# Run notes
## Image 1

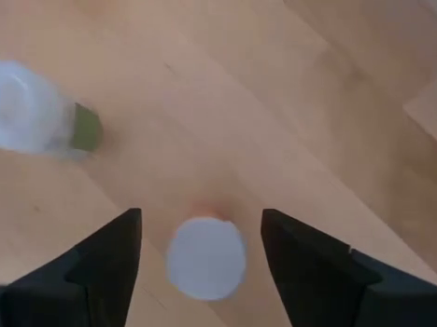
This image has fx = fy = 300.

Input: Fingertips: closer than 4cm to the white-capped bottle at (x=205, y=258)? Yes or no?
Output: Yes.
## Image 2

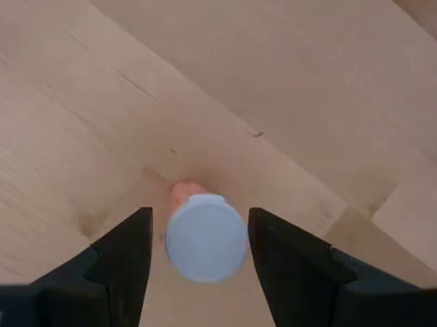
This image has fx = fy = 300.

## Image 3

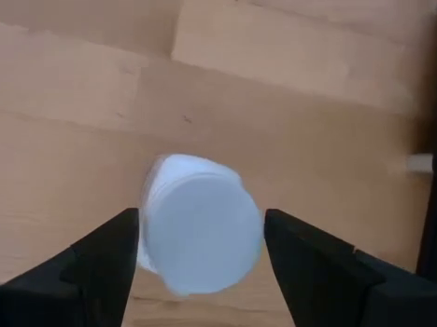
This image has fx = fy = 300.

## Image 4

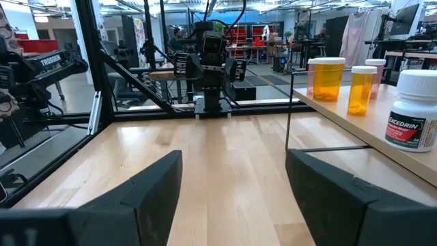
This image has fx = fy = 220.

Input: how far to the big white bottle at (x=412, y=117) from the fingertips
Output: 17.1cm.
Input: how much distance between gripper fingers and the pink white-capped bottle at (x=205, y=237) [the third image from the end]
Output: 1.4cm.
